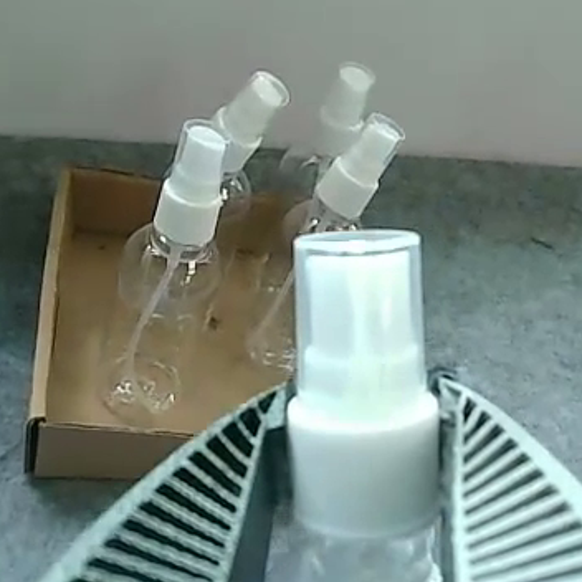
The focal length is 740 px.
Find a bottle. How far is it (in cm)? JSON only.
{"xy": [171, 260], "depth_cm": 29.2}
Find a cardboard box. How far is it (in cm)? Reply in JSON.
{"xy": [75, 438], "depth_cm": 29.1}
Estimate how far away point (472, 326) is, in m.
0.465
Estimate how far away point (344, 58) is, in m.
0.492
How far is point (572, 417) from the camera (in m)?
0.439
